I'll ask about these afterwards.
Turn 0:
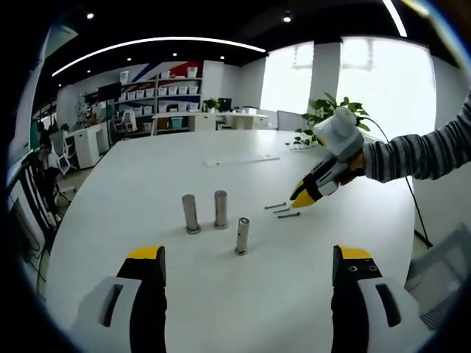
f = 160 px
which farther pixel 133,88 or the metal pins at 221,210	pixel 133,88
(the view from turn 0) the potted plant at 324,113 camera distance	30.2in
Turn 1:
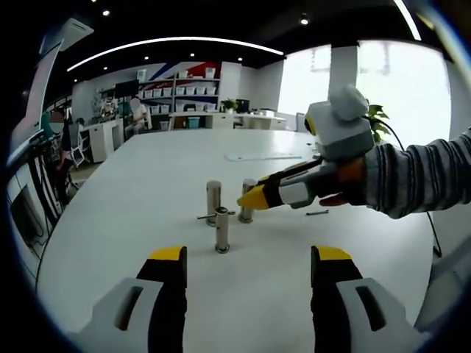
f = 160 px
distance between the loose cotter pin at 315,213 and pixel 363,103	8.2in
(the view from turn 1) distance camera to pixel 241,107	140.7in
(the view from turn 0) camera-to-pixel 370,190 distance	17.3in
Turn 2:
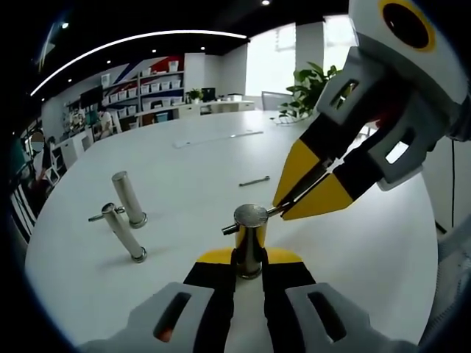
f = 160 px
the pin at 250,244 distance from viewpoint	3.5in
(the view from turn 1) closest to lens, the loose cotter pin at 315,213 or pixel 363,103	pixel 363,103
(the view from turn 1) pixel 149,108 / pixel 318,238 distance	218.3in
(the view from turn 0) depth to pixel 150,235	8.3in
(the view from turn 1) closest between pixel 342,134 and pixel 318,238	pixel 342,134
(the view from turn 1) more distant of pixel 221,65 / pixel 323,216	pixel 221,65
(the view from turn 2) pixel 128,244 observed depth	3.8in
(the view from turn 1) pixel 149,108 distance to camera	157.2in
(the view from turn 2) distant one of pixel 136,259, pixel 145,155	pixel 145,155
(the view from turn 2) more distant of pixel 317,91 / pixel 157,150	pixel 317,91
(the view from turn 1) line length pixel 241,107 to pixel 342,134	152.5in
